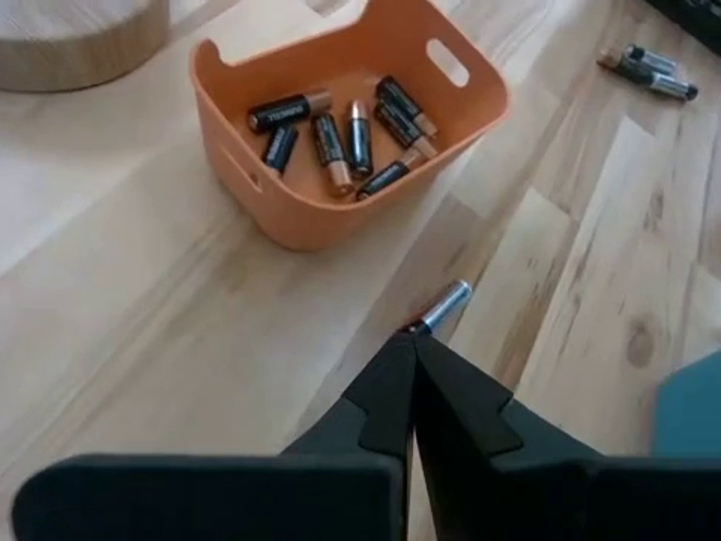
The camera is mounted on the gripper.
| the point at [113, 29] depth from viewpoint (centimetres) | 23.4 |
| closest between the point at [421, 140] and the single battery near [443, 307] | single battery near [443, 307] |
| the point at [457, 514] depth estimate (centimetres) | 7.2 |
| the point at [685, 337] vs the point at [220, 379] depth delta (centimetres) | 10.0 |
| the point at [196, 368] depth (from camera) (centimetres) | 20.9 |
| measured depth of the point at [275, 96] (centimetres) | 27.2 |
